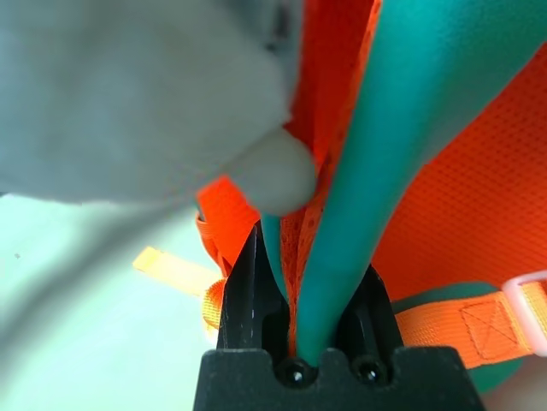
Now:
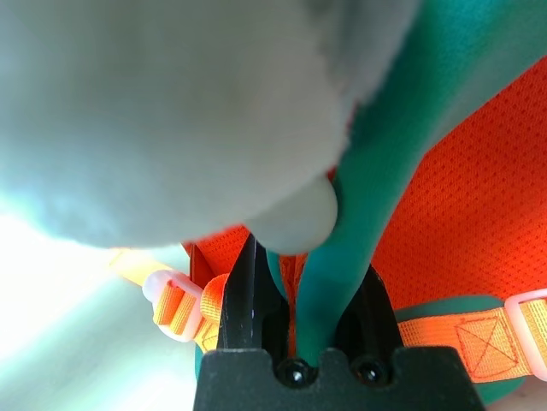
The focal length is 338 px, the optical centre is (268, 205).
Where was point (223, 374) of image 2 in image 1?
on the gripper
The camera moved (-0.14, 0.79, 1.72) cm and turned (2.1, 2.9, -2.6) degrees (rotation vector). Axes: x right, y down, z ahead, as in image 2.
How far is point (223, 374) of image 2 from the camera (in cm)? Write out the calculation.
Match in image 1: it moves with the camera, so can't triangulate
Depth by eye: about 5.9 cm
